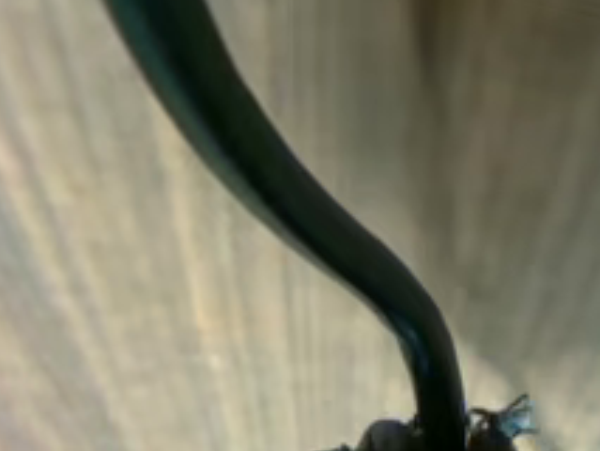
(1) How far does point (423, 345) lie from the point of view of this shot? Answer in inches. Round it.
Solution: 3
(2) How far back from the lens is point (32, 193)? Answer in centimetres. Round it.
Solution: 12
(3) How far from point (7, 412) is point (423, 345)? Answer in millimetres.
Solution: 124
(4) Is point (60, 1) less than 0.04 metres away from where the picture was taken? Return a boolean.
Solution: false
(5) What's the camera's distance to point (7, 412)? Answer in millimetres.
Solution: 186
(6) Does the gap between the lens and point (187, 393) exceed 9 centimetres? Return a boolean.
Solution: true
